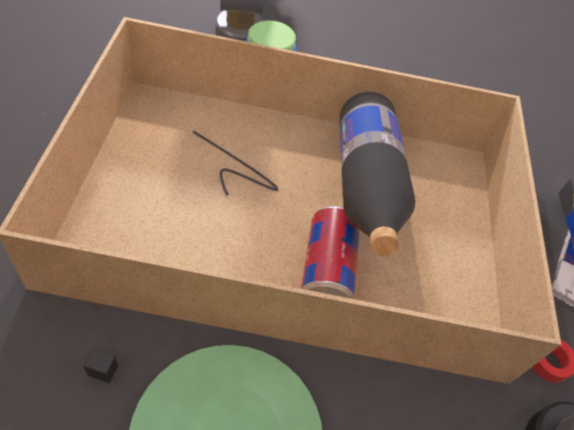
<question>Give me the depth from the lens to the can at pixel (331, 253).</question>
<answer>Approx. 66.3 centimeters</answer>
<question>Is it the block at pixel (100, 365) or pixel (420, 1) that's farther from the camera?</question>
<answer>Pixel (420, 1)</answer>
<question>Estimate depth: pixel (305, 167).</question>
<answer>Approx. 83.1 centimeters</answer>
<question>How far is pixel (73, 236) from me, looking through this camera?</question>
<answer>Approx. 70.7 centimeters</answer>
